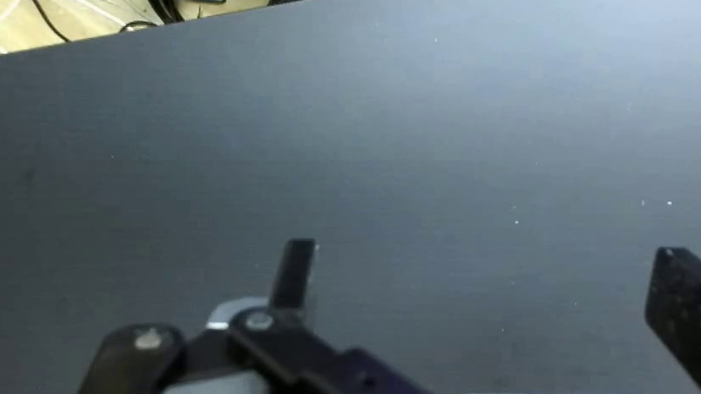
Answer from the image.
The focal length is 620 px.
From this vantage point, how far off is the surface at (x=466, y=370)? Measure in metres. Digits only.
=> 0.55
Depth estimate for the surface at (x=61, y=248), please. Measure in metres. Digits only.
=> 0.62
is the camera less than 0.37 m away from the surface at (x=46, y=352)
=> No.
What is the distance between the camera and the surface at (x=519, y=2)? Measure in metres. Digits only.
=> 0.50
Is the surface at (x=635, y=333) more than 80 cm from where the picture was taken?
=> No.
